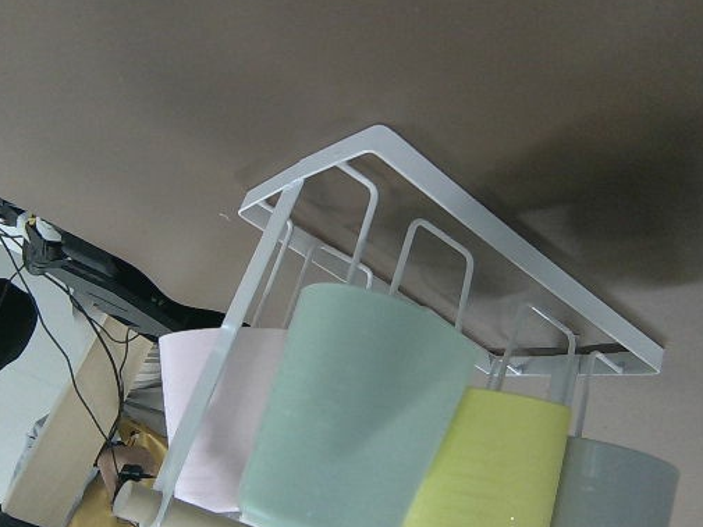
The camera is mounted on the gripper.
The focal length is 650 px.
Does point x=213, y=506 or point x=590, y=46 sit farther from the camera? Point x=213, y=506 sits farther back.
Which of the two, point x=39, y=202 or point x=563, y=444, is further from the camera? The farther one is point x=39, y=202.
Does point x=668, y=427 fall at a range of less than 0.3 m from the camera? No.
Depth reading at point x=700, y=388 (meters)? I'd say 0.404 m.
